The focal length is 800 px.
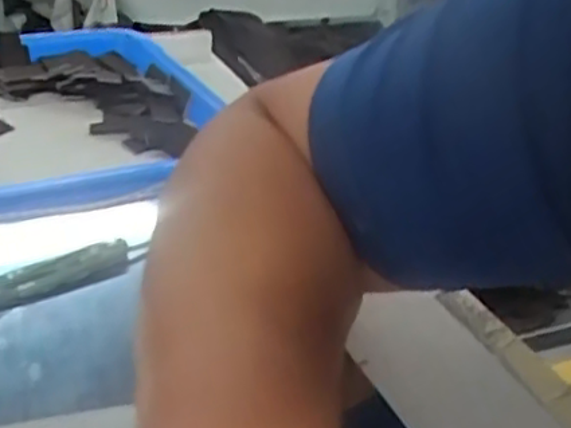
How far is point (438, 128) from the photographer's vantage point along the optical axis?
0.326 meters

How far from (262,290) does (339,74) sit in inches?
4.63

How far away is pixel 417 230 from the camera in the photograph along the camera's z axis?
0.348 metres

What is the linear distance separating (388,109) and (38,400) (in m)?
0.202

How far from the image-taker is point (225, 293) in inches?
12.24

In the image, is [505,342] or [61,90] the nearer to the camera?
[505,342]

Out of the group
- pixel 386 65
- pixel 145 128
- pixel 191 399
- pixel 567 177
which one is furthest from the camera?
pixel 145 128

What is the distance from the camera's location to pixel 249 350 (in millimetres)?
281

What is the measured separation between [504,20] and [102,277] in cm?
25.6

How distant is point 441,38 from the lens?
1.058 feet

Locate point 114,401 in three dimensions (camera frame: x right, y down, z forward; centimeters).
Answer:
(-7.7, 8.5, 35.8)

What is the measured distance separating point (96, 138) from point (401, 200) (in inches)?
13.59

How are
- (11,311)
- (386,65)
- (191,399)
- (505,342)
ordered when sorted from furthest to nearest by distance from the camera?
(505,342) > (11,311) > (386,65) > (191,399)

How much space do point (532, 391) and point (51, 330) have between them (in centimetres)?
25.3

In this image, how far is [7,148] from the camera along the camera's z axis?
0.599m

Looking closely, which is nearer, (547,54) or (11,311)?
(547,54)

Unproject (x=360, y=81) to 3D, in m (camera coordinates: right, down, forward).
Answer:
(0.033, -0.059, 0.355)

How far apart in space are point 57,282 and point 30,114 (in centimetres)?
25.5

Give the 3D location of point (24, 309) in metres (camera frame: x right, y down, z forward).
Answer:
(-0.135, 0.049, 0.408)

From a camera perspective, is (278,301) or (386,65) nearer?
(278,301)

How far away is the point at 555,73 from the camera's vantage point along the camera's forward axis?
0.928 feet

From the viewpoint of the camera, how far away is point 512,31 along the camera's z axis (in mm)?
295

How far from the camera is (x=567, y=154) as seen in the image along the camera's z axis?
0.292m
